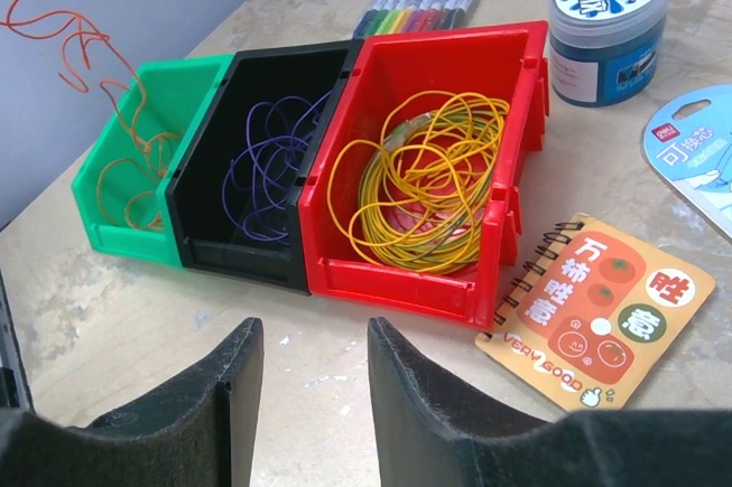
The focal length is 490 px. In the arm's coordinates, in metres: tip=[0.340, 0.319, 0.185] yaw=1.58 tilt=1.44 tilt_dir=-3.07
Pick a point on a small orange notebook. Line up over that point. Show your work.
Small orange notebook: at (605, 299)
Where the gripper would land: (440, 438)
Offset right in the picture ≈ 0.104 m
Offset up in the picture ≈ 0.063 m
Picture right, in the arm's axes = (cos(yaw), sin(yaw)) = (cos(1.58), sin(1.58)) = (-0.009, 1.000)
Picture up, in the arm's axes = (-sin(yaw), cos(yaw)) = (-1.000, -0.009)
Move = offset right * picture right + offset up * picture up = 0.104 * (-0.009, 1.000) + 0.063 * (-1.000, -0.009) = (-0.064, 0.103) m
New position = tip + move = (0.340, 0.319) + (-0.064, 0.103) = (0.276, 0.422) m
Length of the move = sqrt((-0.064)^2 + 0.103^2) = 0.121 m
Lined up before moving (within 0.02 m)? 0.121 >= 0.02, so no
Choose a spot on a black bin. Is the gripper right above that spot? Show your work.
Black bin: at (235, 221)
Where the gripper would land: (440, 438)
Offset right in the picture ≈ -0.140 m
Offset up in the picture ≈ 0.183 m
Picture right, in the arm's axes = (cos(yaw), sin(yaw)) = (cos(1.58), sin(1.58)) = (-0.009, 1.000)
Picture up, in the arm's axes = (-sin(yaw), cos(yaw)) = (-1.000, -0.009)
Move = offset right * picture right + offset up * picture up = -0.140 * (-0.009, 1.000) + 0.183 * (-1.000, -0.009) = (-0.182, -0.142) m
New position = tip + move = (0.340, 0.319) + (-0.182, -0.142) = (0.158, 0.177) m
Length of the move = sqrt((-0.182)^2 + (-0.142)^2) = 0.231 m
Lined up (within 0.02 m)? 0.231 >= 0.02, so no
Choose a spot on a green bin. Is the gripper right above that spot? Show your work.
Green bin: at (179, 81)
Where the gripper would land: (440, 438)
Offset right in the picture ≈ -0.184 m
Offset up in the picture ≈ 0.325 m
Picture right, in the arm's axes = (cos(yaw), sin(yaw)) = (cos(1.58), sin(1.58)) = (-0.009, 1.000)
Picture up, in the arm's axes = (-sin(yaw), cos(yaw)) = (-1.000, -0.009)
Move = offset right * picture right + offset up * picture up = -0.184 * (-0.009, 1.000) + 0.325 * (-1.000, -0.009) = (-0.323, -0.187) m
New position = tip + move = (0.340, 0.319) + (-0.323, -0.187) = (0.017, 0.132) m
Length of the move = sqrt((-0.323)^2 + (-0.187)^2) = 0.373 m
Lined up (within 0.02 m)? 0.373 >= 0.02, so no
